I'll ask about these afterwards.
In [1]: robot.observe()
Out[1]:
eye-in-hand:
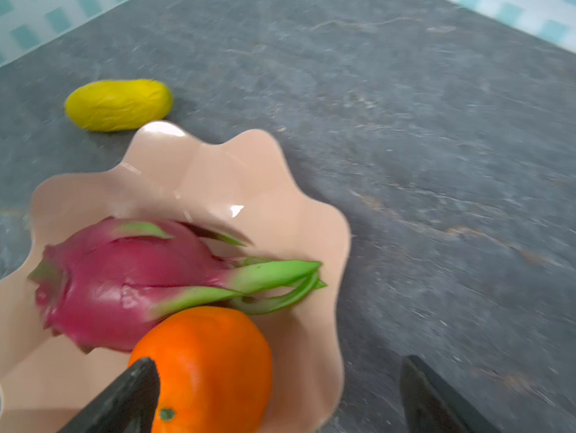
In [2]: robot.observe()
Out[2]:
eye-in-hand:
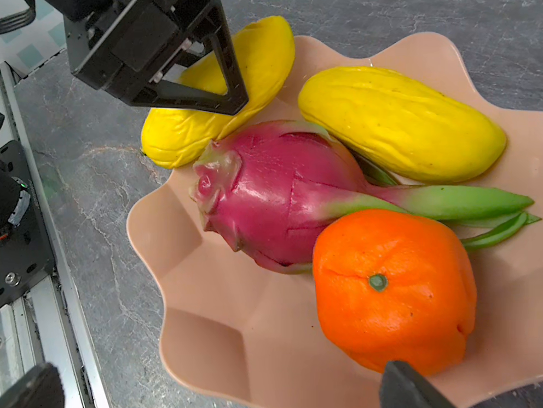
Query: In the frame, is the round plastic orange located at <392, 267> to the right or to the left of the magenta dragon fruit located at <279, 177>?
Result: Right
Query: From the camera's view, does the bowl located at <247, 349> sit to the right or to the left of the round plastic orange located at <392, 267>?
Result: Left
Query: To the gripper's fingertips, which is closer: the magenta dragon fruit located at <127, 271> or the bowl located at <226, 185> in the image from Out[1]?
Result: The magenta dragon fruit
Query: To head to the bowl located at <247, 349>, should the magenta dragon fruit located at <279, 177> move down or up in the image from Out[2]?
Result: Down
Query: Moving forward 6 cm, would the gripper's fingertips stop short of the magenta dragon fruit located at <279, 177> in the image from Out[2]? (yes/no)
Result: Yes
